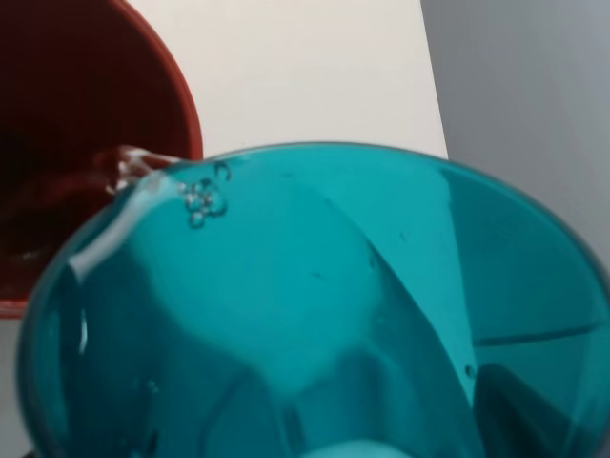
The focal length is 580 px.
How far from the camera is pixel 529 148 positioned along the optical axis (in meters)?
0.460

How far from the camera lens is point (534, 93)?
0.450 meters

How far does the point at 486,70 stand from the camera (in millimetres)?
479

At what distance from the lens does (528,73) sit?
45.1 centimetres

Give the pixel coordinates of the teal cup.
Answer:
(315, 304)

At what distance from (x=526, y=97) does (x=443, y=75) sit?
83mm

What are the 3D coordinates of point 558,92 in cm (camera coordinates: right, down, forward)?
(18.6, -10.3, 43.6)

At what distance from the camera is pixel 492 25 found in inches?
18.42

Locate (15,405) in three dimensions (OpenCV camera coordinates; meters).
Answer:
(-0.102, 0.061, 0.204)

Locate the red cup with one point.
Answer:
(86, 114)

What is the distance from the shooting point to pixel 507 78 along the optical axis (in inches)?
18.31

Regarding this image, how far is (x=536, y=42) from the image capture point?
1.452ft

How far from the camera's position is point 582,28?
418 millimetres

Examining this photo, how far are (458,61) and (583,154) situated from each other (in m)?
0.134
